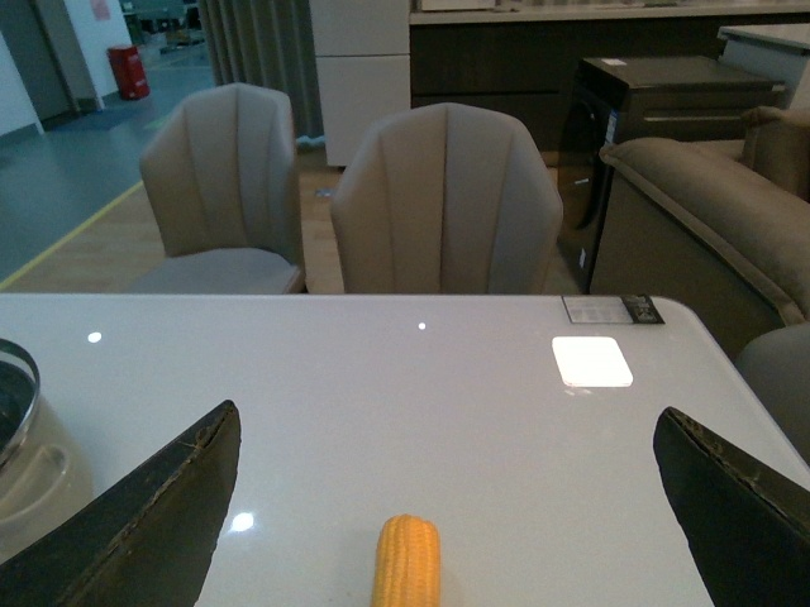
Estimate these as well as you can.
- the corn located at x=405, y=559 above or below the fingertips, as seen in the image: Below.
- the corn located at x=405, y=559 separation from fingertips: 12.6 in.
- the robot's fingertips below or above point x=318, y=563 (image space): Above.
